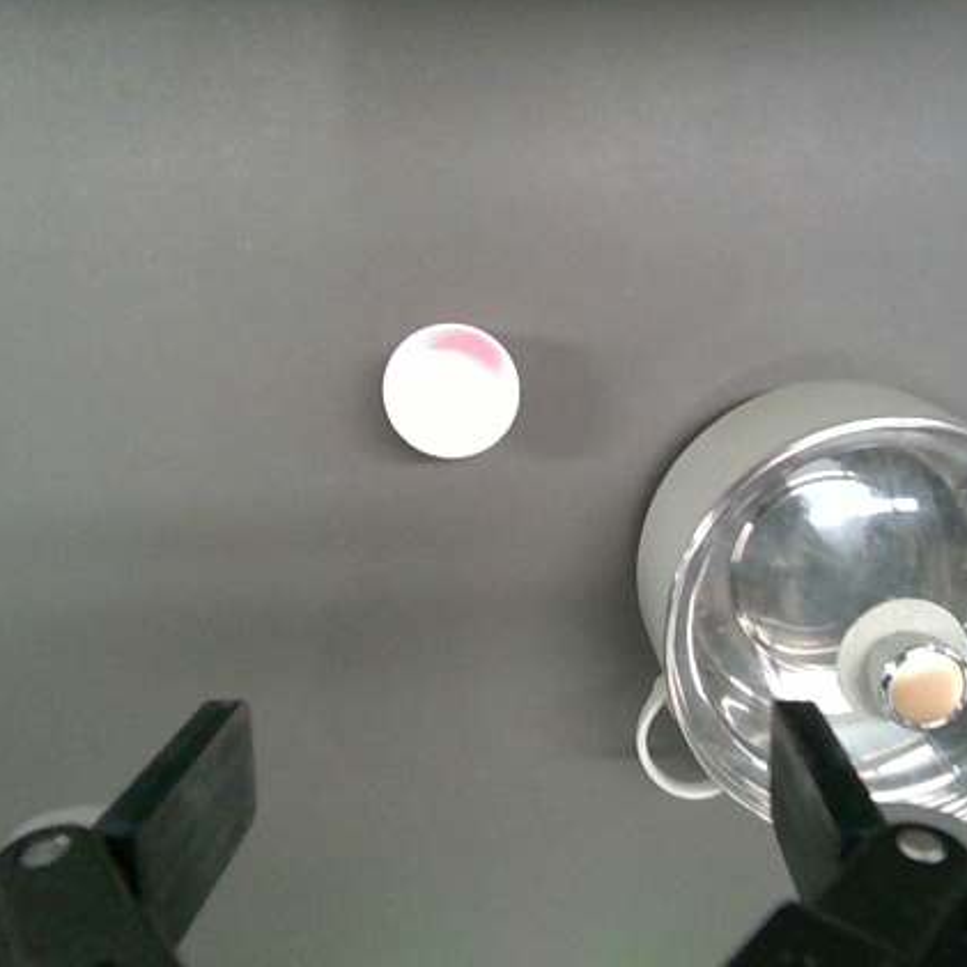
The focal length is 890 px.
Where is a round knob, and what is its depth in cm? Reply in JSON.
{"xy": [926, 683], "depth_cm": 42.5}
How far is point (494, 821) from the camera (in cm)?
64.6
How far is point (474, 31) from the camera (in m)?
0.548
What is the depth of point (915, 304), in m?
0.584
